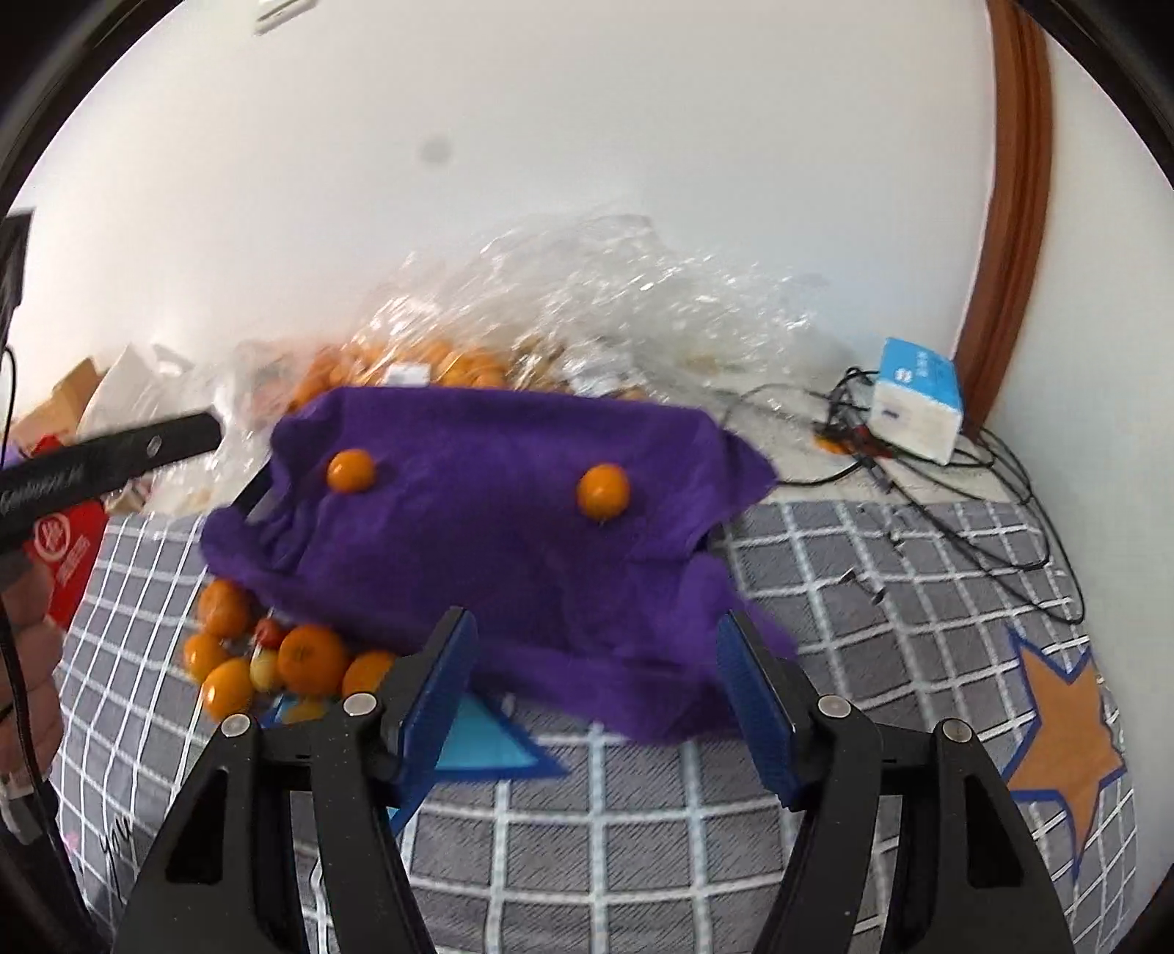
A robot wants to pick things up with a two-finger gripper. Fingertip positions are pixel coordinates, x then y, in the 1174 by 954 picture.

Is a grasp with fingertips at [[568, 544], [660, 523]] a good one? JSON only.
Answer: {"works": false, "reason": "misses"}

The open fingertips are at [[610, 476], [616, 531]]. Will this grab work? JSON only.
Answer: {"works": true}

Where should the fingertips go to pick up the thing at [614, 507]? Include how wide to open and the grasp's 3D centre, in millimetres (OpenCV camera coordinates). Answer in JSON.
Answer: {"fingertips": [[561, 503], [644, 502]], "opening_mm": 52, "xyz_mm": [4, 3, 283]}

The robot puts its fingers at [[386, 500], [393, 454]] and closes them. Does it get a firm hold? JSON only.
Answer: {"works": false, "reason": "misses"}

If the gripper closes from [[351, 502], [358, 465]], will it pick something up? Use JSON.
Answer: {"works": true}

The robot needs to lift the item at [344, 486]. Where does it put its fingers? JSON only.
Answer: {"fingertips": [[317, 488], [396, 470]]}

